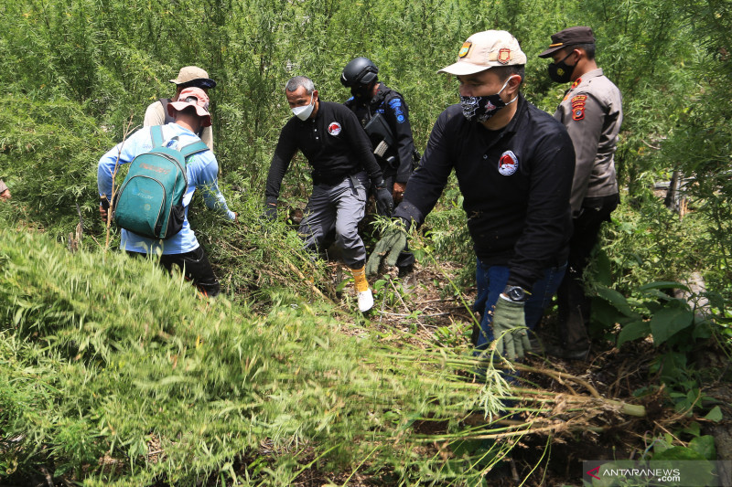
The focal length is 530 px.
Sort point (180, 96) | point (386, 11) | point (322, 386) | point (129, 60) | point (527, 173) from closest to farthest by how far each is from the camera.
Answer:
1. point (322, 386)
2. point (527, 173)
3. point (180, 96)
4. point (129, 60)
5. point (386, 11)

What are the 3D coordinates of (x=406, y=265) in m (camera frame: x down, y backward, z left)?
(0.21, -5.02, -0.39)

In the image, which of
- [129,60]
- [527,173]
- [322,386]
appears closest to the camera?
[322,386]

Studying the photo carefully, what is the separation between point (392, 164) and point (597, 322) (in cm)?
230

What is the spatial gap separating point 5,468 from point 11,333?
59 centimetres

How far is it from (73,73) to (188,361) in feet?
14.7

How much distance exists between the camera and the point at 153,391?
5.93 feet

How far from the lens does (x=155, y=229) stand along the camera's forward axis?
3.04 meters

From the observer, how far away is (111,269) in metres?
1.99

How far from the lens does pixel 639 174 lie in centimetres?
516

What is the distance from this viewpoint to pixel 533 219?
2.38 meters

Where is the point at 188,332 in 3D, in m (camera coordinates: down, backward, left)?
(0.32, -1.87, 0.63)

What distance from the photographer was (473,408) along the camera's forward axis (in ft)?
7.22

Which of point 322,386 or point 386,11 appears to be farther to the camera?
point 386,11

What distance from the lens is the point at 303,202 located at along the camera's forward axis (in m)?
5.50

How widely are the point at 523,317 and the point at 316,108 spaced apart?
8.94 feet

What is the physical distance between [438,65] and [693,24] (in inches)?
133

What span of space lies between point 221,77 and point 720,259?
420cm

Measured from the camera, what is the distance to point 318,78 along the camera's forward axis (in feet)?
17.0

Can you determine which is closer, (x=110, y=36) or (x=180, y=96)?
(x=180, y=96)

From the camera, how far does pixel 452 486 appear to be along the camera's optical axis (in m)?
2.24

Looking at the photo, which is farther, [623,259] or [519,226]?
[623,259]

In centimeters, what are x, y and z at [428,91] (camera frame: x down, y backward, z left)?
(-160, -556, -66)
